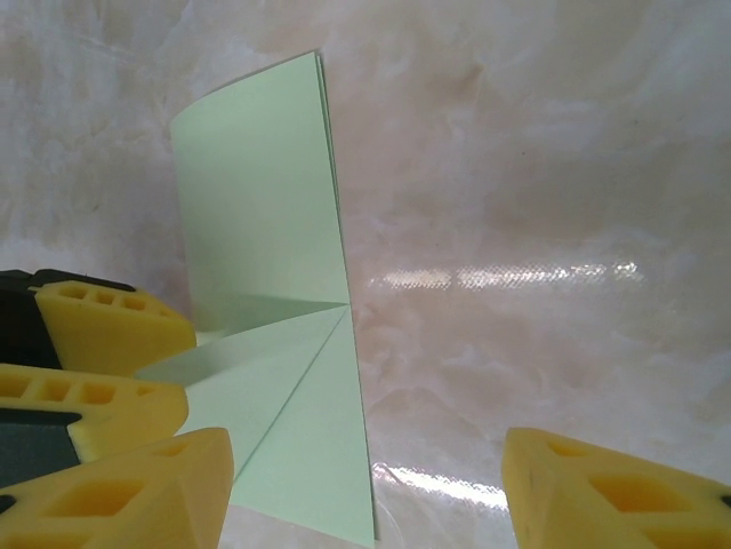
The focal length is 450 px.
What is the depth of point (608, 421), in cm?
12.6
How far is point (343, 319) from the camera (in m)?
0.173
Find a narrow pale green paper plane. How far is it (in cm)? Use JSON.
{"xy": [270, 372], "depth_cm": 19.7}
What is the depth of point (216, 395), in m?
0.218
